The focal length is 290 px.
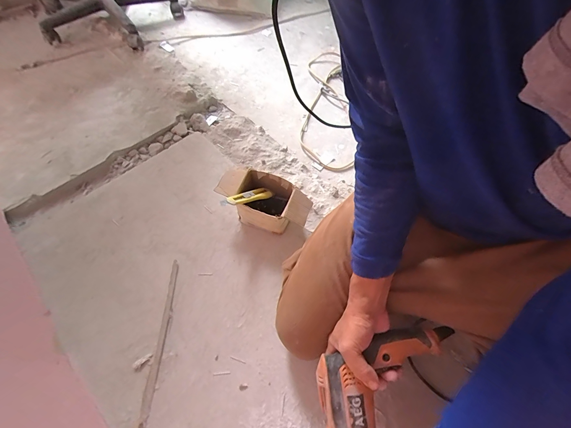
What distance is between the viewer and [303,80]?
1.161 metres

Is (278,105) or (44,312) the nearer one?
(44,312)

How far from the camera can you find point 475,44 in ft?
0.671

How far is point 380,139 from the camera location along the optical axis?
359 millimetres

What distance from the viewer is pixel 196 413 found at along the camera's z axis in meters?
0.545

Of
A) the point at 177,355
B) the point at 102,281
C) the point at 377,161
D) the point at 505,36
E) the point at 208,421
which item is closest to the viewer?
the point at 505,36

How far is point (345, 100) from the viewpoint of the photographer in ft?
3.370

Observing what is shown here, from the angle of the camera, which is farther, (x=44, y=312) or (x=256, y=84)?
(x=256, y=84)

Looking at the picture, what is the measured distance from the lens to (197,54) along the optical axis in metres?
1.189

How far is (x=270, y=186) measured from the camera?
758mm

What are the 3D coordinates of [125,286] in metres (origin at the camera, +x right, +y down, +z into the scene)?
(-0.364, 0.166, 0.662)

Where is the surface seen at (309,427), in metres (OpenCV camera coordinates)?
(0.044, 0.394, 0.534)

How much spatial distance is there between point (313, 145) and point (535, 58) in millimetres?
799

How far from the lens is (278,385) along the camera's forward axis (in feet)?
1.875

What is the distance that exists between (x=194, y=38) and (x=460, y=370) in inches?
56.97

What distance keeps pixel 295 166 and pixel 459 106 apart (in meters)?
0.640

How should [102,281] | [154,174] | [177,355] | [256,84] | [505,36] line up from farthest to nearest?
[256,84] > [154,174] > [102,281] > [177,355] > [505,36]

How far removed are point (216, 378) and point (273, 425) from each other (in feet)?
0.446

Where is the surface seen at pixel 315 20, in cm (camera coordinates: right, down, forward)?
(13.2, -86.9, 130.2)

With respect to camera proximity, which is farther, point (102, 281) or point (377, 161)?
point (102, 281)

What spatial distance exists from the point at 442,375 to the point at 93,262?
801 millimetres

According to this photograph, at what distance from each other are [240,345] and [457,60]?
592 mm

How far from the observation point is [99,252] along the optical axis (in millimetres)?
702
